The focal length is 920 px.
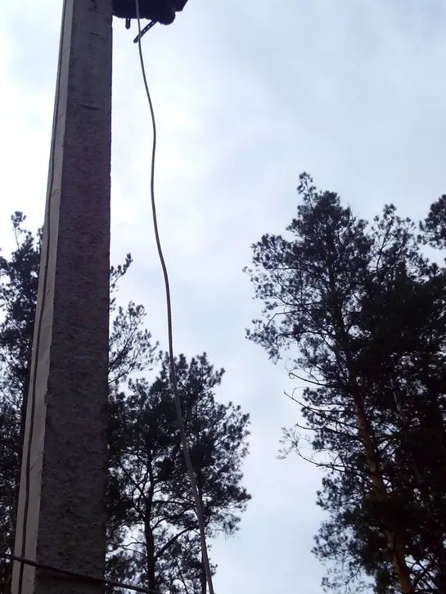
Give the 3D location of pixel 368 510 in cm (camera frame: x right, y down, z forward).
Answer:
(176, 258, 1158)

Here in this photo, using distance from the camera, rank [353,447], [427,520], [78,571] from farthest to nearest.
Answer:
[353,447], [427,520], [78,571]

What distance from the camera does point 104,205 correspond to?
276 centimetres

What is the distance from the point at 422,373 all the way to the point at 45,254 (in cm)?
1038

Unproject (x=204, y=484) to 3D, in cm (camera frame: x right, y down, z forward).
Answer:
(-28, 265, 1338)

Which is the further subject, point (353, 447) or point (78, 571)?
point (353, 447)

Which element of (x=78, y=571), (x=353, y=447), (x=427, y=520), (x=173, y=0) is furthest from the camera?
(x=353, y=447)

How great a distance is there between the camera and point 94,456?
2.31 m

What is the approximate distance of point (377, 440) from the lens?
12.5m

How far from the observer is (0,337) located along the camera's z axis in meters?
12.7

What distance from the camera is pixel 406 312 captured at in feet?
41.2

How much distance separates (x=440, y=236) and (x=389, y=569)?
5216mm

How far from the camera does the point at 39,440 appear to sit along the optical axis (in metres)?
2.29

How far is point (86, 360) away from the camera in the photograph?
244cm

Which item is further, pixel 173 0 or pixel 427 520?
pixel 427 520

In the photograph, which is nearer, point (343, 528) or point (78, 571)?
point (78, 571)

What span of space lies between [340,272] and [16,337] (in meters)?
5.08

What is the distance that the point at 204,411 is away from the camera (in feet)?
46.6

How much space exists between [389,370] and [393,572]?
2549mm

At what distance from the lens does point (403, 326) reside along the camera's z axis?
12.6 meters

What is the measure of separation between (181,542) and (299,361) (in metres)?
3.08

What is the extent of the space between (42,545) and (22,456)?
302 millimetres

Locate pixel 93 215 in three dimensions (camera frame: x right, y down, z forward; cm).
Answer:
(-39, -24, 272)
